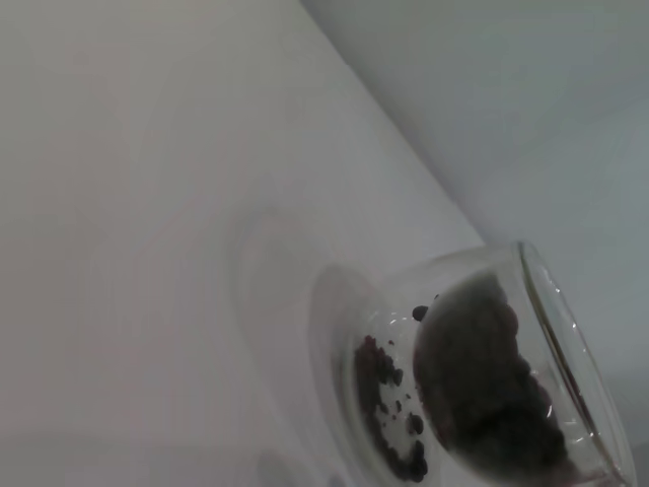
The nearer to the camera, of point column 106, row 445 and point column 253, row 228, is point column 106, row 445.
From the lens, point column 20, row 128 is about 6.0 inches away.
The image puts point column 236, row 73 at a depth of 10.8 inches.
In this image, the depth of point column 72, row 409 is roughly 5.2 inches.
Point column 202, row 172 appears at a camera distance of 8.4 inches.
Along the camera's viewing axis, point column 599, row 334 is 31.1 inches out.
